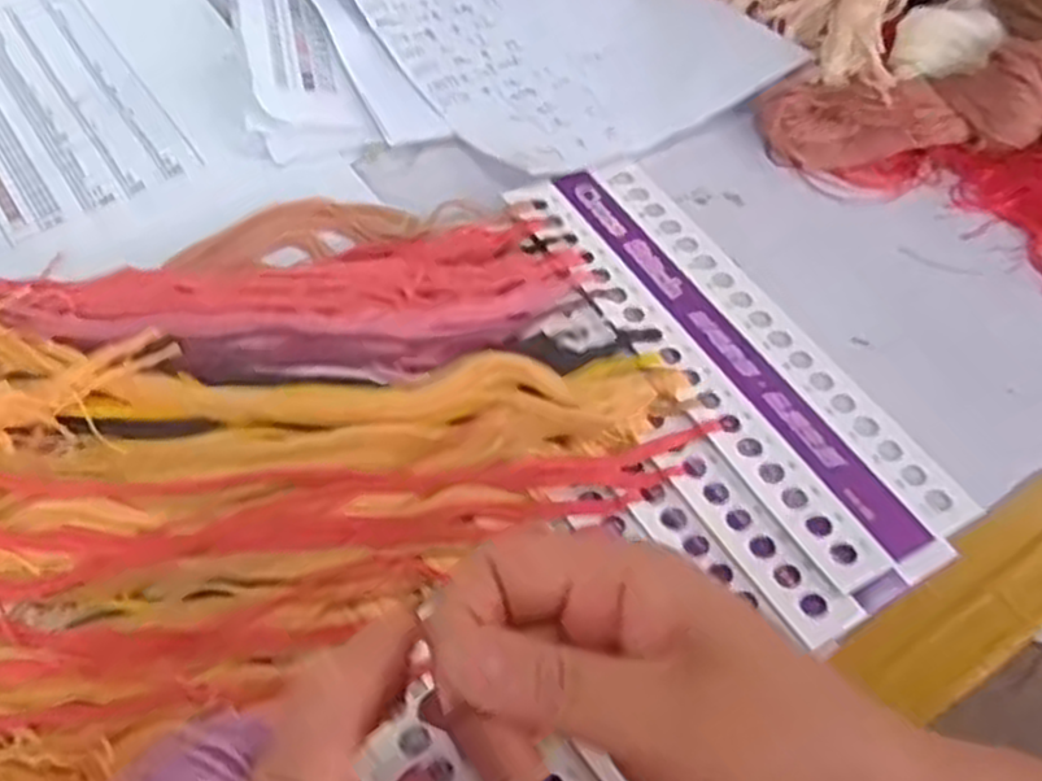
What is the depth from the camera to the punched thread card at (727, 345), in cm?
46.5
